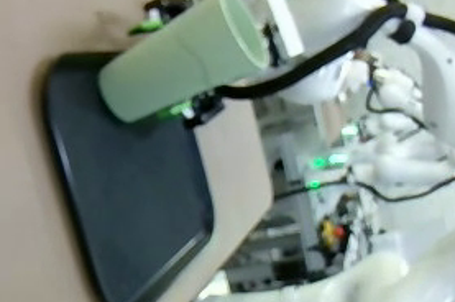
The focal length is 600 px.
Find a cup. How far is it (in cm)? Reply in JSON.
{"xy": [211, 48], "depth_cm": 54.2}
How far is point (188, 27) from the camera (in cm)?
54.8
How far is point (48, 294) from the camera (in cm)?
47.3
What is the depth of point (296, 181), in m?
2.443
